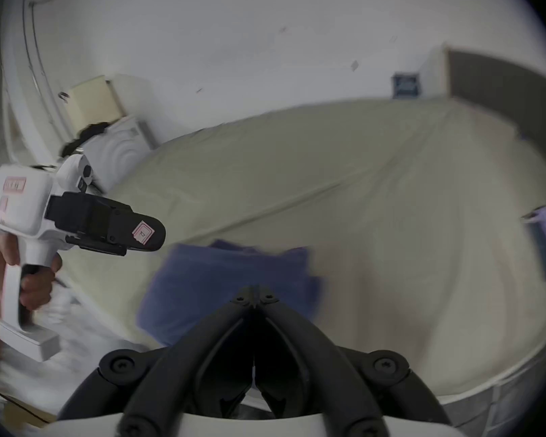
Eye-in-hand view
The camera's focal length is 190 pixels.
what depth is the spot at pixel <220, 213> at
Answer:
about 0.382 meters
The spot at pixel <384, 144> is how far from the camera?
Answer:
about 0.384 meters
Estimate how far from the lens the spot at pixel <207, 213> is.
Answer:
about 0.397 meters
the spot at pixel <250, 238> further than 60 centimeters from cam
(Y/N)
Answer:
N
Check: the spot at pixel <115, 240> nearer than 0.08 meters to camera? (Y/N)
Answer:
N
